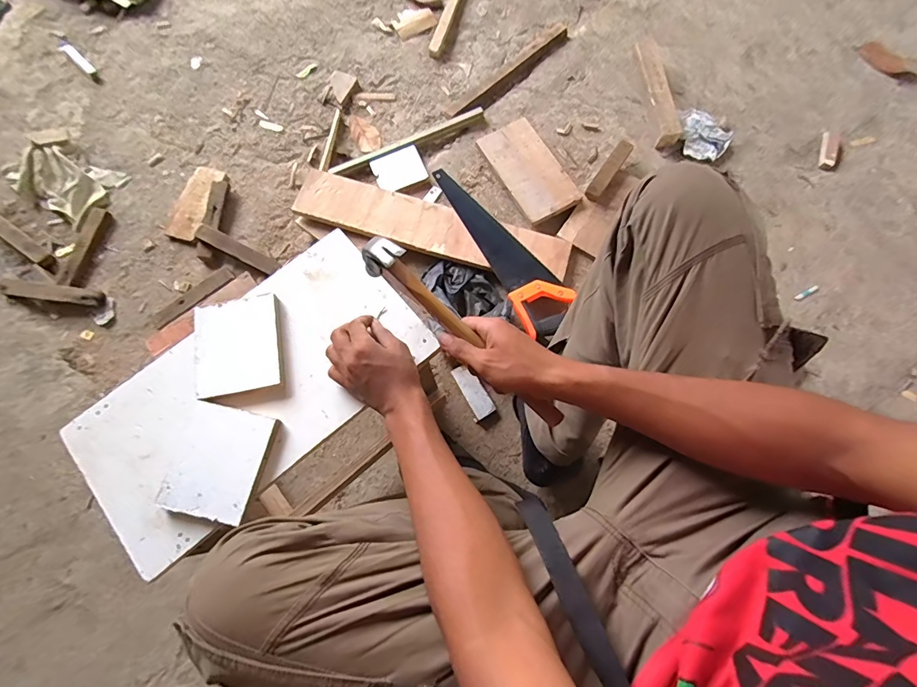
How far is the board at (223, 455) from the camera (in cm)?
50.4
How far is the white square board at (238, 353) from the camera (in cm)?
54.1
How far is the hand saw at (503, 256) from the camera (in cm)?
83.7
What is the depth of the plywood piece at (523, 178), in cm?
89.1
